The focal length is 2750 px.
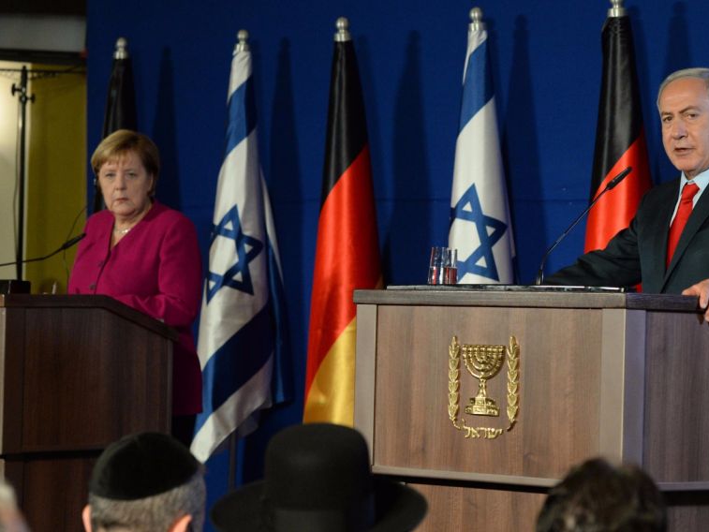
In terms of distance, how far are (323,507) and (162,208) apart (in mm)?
5405

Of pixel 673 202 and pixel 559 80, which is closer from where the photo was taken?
pixel 673 202

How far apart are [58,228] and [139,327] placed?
26.1 feet

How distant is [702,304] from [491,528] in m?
0.66

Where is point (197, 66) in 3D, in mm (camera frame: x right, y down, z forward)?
(-714, -903, 12485)

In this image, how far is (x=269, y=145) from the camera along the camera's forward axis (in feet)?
39.2

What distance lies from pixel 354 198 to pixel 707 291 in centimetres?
508

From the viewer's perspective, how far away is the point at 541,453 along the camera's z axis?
224 inches

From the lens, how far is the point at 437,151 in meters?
11.1

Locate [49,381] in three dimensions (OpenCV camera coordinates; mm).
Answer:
(-855, 324, 7704)

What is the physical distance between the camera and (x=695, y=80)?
291 inches

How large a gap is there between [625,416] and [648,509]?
3.04m

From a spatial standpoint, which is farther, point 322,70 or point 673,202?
point 322,70

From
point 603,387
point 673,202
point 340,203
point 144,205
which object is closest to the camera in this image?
point 603,387

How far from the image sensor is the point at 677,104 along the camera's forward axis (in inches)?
292

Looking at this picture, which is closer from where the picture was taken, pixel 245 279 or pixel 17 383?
pixel 17 383

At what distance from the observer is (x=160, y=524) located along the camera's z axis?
3350mm

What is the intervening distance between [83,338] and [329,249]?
306 centimetres

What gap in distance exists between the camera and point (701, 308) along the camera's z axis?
5765 millimetres

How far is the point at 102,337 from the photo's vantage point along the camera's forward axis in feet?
26.0

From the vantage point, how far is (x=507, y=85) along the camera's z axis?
35.4 feet

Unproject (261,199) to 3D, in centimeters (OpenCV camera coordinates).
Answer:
(-39, -28, 1148)

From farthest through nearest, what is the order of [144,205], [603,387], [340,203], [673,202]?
[340,203] → [144,205] → [673,202] → [603,387]
